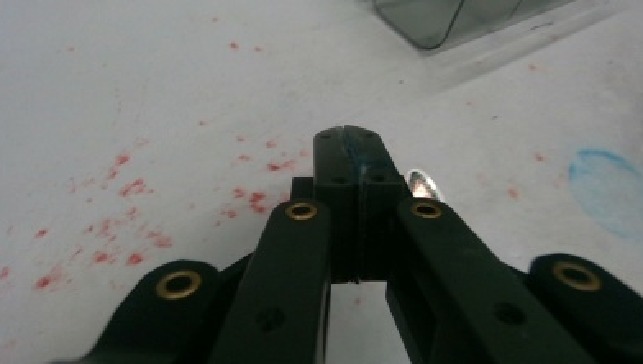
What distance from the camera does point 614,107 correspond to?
0.632 ft

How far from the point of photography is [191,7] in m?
0.19

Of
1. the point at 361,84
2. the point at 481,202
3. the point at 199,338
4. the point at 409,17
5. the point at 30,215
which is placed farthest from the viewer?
the point at 409,17

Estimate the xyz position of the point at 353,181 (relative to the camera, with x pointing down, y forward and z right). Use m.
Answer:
(0.000, 0.084, 0.008)

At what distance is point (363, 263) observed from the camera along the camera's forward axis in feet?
0.29

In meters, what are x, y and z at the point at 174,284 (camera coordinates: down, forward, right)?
(0.018, 0.062, -0.025)

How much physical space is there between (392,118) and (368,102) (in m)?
0.01

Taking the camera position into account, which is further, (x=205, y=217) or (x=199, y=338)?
(x=205, y=217)

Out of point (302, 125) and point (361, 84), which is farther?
point (361, 84)

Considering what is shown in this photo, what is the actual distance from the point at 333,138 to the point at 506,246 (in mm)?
83

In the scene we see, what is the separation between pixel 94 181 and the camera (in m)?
0.13

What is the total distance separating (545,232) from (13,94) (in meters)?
0.22

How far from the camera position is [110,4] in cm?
18.3

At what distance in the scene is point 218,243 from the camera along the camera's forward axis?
0.12 m

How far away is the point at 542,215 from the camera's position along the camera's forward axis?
0.476ft

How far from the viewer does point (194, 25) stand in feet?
0.60

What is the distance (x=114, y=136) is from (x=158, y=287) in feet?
0.33

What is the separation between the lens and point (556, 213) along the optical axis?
0.482 ft

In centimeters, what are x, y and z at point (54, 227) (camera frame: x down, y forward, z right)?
(1.5, 11.5, -8.6)

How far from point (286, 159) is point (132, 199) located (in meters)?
0.06

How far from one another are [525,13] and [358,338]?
24.2cm

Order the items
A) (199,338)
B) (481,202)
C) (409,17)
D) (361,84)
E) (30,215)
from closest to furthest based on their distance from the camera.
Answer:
(199,338), (30,215), (481,202), (361,84), (409,17)

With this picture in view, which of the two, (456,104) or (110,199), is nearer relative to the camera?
(110,199)
